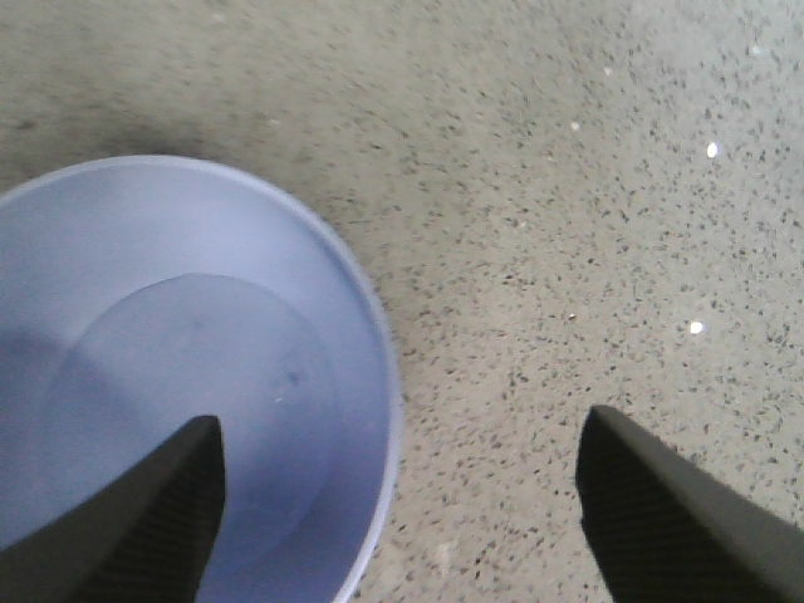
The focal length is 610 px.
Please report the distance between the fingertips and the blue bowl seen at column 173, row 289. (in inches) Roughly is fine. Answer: About 6 inches.
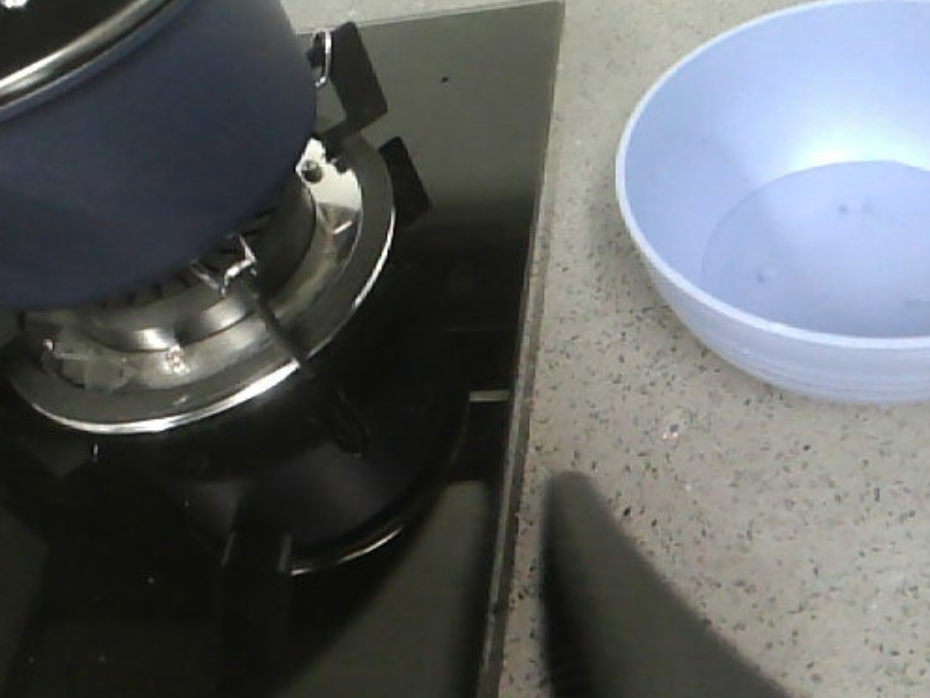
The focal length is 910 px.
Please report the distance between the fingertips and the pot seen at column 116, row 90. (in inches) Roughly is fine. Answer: About 8 inches.
